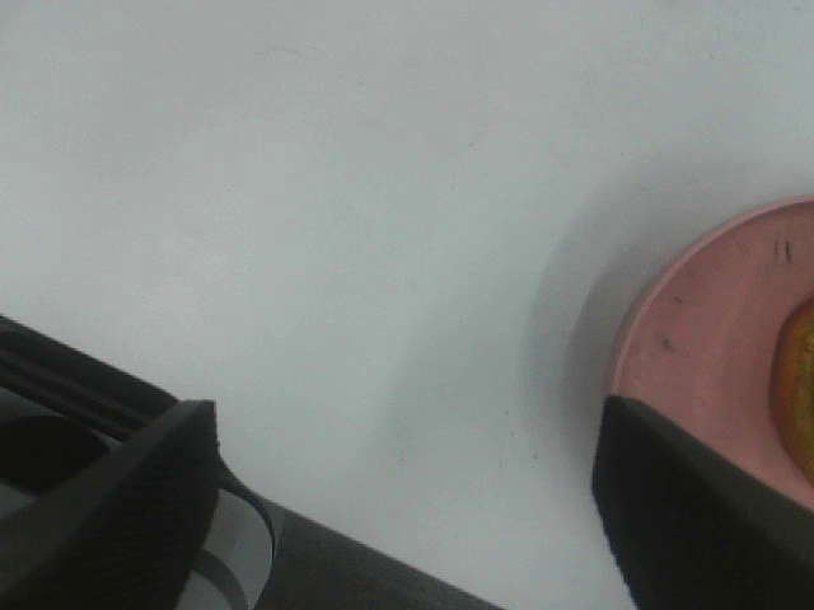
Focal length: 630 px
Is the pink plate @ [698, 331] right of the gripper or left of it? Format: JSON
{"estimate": "right"}
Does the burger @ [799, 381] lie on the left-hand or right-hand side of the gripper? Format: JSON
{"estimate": "right"}
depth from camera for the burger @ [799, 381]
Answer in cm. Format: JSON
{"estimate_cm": 28.3}
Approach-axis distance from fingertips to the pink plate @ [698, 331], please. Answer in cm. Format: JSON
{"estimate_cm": 15.7}
